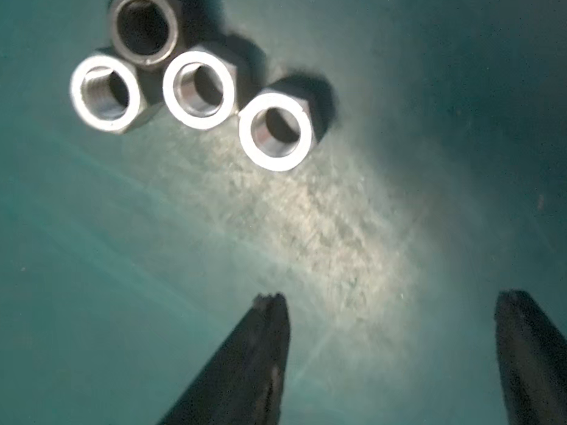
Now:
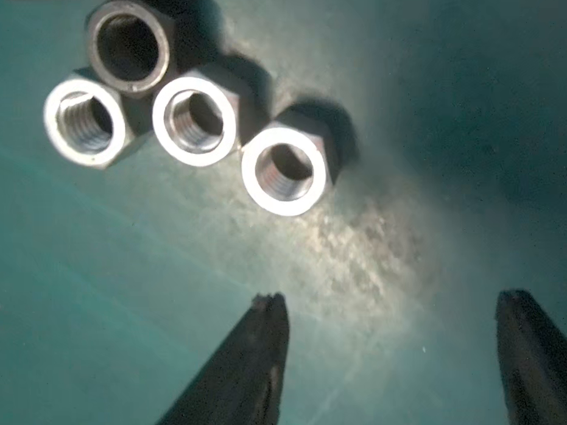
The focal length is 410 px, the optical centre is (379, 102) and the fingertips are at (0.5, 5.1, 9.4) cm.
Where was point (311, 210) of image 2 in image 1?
[299, 169]
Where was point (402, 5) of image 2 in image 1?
out of view
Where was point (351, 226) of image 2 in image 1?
[335, 184]
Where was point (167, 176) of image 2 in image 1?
[174, 144]
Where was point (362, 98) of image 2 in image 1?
[342, 69]
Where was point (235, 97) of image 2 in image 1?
[234, 68]
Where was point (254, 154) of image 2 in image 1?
[250, 116]
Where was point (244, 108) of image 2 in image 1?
[241, 78]
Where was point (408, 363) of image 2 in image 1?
[389, 309]
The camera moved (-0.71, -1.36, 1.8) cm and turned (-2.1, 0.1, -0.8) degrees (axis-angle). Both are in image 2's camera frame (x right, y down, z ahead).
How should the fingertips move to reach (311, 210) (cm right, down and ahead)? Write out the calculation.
Match in image 1: (299, 169)
Lens distortion: small
Without the rotation = (299, 169) rotated by (2.1, -0.1, 0.8) degrees = (298, 153)
Shift in y = 153 - 210 = -57 px
Pixels from centre = 153 - 102 = 51 px
Depth = (focal length × move down - pixels from centre × move ahead) / shift = (410 × (-1.36) - 51 × 1.8) / (-57) = (-557.6 - 91.8) / (-57) = -649.4 / (-57) = 11.4 cm
Right of the camera ≈ -1.9 cm
Down from the camera ≈ 2.8 cm
From the fingertips = (right, down, depth) - fingertips = (-1.9, 2.8, 11.4) - (0.5, 5.1, 9.4) = (-2.4, -2.3, 2.0) cm
Between the fingers? no
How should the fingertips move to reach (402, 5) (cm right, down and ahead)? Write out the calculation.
Match in image 1: out of view, so can't triangulate
Estimated depth ≈ 10.9 cm
Right of the camera ≈ 0.6 cm
Down from the camera ≈ -2.4 cm
From the fingertips = (right, down, depth) - fingertips = (0.6, -2.4, 10.9) - (0.5, 5.1, 9.4) = (0.1, -7.5, 1.5) cm
Between the fingers? no
